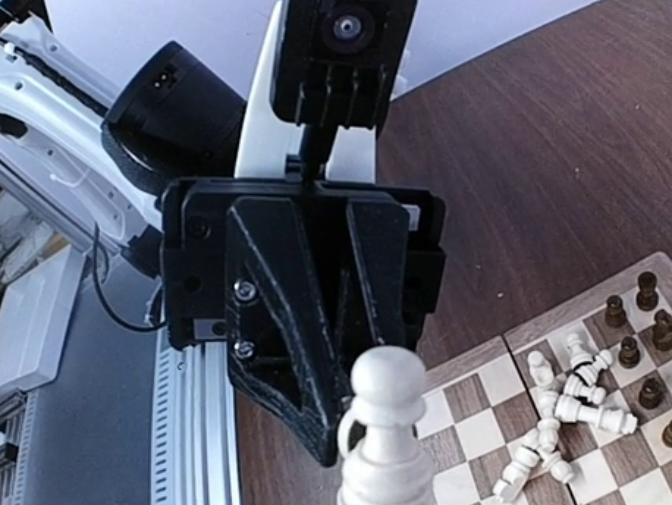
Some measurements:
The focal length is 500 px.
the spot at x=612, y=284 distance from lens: 33 centimetres
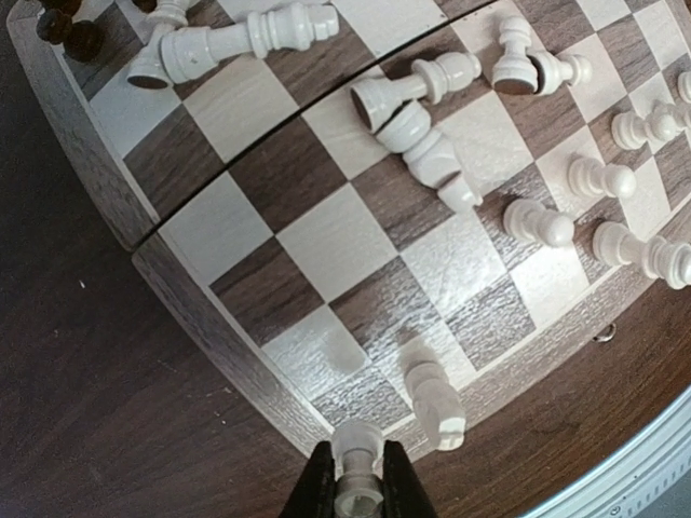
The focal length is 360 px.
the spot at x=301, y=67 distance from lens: 11 centimetres
